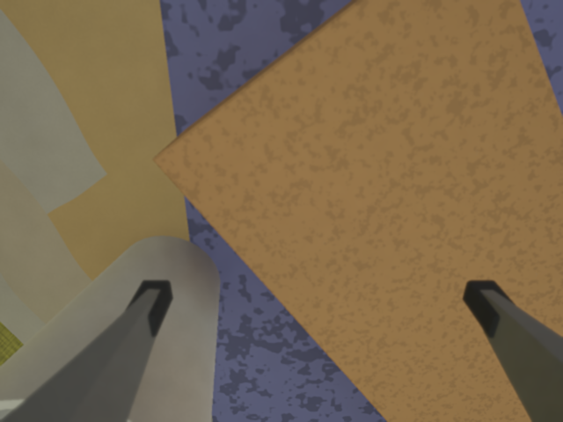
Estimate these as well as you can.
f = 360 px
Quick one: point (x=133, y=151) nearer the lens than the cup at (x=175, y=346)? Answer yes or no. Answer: No
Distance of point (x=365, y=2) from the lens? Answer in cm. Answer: The estimated depth of point (x=365, y=2) from the camera is 9.7 centimetres.
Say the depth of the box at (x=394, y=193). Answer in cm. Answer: The z-distance from the camera to the box at (x=394, y=193) is 12.2 centimetres.
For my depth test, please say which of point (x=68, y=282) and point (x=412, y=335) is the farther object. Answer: Ranking point (x=68, y=282) and point (x=412, y=335) by depth, the farther comes out as point (x=68, y=282).
